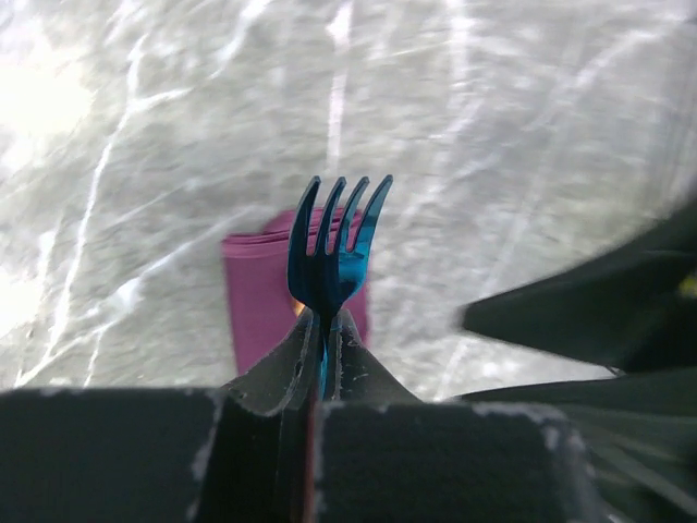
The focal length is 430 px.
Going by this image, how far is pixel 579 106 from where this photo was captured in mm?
359

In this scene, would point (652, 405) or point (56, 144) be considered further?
point (56, 144)

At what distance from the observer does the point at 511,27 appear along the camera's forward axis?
303 mm

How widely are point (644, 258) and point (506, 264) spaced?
0.201 metres

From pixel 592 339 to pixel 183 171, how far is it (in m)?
0.213

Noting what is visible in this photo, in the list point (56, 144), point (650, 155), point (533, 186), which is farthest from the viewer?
point (650, 155)

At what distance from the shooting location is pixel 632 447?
134 millimetres

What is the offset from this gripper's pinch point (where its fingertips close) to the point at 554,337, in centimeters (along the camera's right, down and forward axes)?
(9.9, 1.5, 4.1)

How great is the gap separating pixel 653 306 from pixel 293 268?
0.489ft

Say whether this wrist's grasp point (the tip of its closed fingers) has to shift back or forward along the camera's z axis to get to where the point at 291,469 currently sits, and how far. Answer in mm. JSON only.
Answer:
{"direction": "back", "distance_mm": 93}

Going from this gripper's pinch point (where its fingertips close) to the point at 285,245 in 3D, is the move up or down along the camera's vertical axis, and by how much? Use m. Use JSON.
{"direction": "up", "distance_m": 0.028}

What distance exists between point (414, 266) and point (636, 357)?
154 millimetres

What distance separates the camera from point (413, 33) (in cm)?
26.6

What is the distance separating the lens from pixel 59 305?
209 mm

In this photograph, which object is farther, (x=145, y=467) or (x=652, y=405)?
(x=652, y=405)

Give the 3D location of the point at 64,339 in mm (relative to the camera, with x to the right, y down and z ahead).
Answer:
(-143, 38, 214)

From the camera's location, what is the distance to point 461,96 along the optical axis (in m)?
0.296

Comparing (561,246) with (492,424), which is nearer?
(492,424)

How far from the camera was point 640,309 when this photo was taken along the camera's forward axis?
0.569 feet

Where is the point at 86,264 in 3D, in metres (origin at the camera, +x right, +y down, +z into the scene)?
(-0.130, 0.000, 0.210)

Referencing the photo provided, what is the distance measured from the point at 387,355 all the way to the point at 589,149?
0.855ft

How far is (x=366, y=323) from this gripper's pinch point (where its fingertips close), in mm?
148

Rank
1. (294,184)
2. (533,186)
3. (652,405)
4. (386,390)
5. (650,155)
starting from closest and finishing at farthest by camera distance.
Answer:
(386,390) → (652,405) → (294,184) → (533,186) → (650,155)

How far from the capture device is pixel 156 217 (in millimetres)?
221

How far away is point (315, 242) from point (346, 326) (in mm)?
27

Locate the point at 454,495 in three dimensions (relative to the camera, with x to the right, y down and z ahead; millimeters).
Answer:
(7, 16, 29)

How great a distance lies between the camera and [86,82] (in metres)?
0.192
